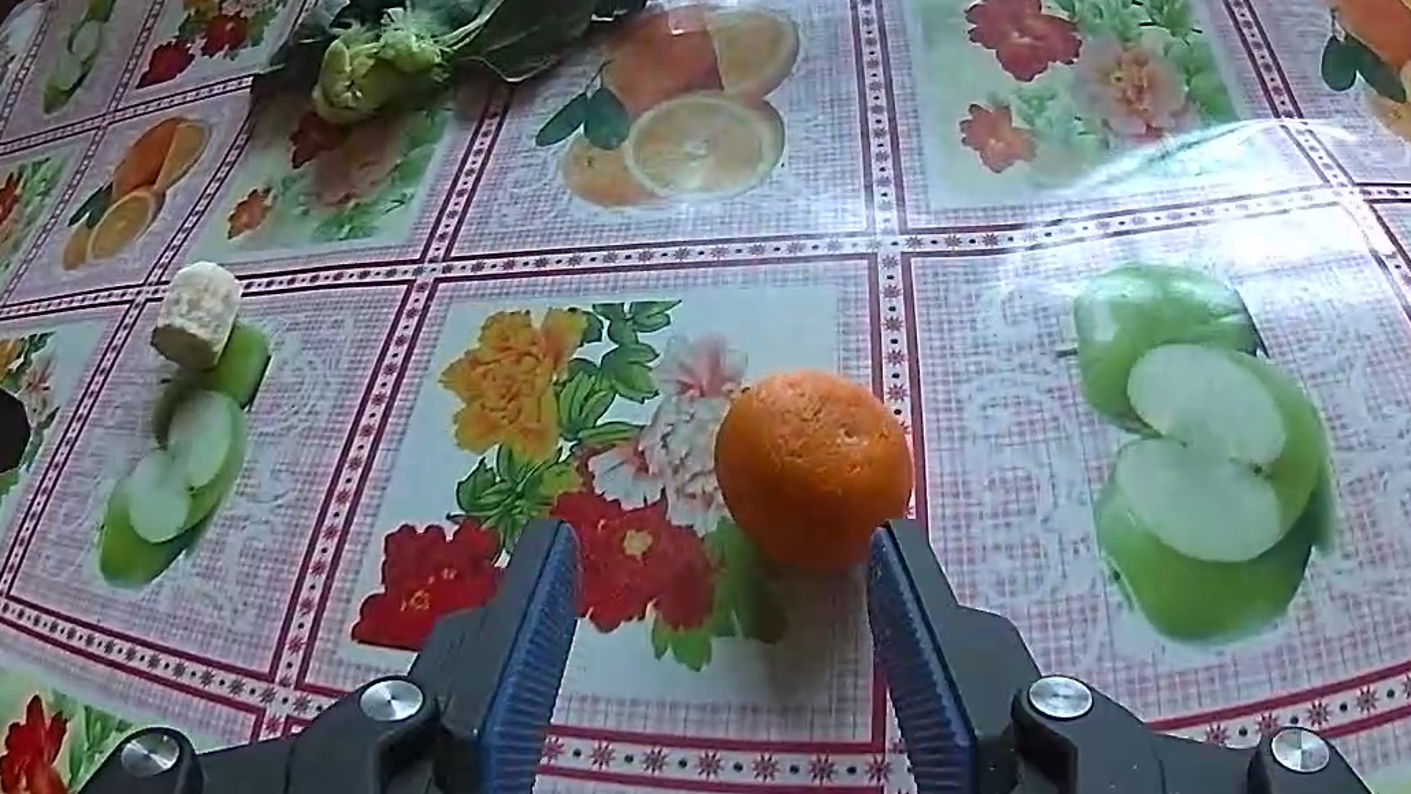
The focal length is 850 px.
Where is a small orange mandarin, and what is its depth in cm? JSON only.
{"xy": [814, 468], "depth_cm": 13.5}
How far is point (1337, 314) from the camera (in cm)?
14.6
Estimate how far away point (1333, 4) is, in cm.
21.0
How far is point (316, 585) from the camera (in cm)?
16.4
